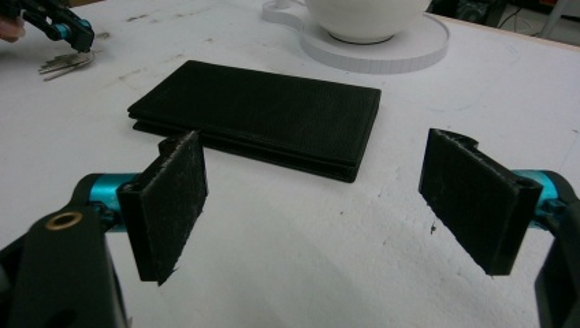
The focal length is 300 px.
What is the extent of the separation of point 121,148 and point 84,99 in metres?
0.101

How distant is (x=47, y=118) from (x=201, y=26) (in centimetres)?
23.0

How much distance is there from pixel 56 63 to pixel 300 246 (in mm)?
366

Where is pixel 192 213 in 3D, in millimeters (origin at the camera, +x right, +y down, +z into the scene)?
(-32, 17, 99)

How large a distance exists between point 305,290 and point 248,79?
179mm

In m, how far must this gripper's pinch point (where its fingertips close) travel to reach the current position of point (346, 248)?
0.065

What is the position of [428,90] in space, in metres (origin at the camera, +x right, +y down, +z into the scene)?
(0.126, -0.066, 0.268)

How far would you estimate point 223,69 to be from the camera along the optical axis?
272mm

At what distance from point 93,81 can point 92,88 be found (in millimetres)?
14

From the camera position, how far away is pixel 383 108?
0.822ft

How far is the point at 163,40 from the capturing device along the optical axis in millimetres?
380

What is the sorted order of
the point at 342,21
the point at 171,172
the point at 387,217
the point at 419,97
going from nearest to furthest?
the point at 171,172, the point at 387,217, the point at 419,97, the point at 342,21

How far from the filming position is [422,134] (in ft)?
0.735

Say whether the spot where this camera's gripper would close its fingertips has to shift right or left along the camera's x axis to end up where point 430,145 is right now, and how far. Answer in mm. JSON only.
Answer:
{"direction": "right", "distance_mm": 41}

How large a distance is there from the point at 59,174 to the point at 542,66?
17.13 inches

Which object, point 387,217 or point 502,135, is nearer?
point 387,217

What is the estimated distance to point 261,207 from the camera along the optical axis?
182mm

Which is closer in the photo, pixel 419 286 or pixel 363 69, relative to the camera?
pixel 419 286

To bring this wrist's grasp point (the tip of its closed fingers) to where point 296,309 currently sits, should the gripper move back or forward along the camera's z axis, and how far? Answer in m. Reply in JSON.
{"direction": "forward", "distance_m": 0.026}

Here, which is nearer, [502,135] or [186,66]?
[502,135]

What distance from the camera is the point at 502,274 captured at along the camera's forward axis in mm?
78

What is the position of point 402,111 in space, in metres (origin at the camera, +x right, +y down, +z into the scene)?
(0.094, -0.043, 0.247)

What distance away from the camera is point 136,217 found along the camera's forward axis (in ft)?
0.235

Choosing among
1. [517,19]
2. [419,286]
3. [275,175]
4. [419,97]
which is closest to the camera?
[419,286]

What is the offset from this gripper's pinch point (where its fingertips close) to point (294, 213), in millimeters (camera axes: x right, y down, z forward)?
(-6, 23, 65)

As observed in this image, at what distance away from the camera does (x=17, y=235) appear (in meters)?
0.174

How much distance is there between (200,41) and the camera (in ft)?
1.216
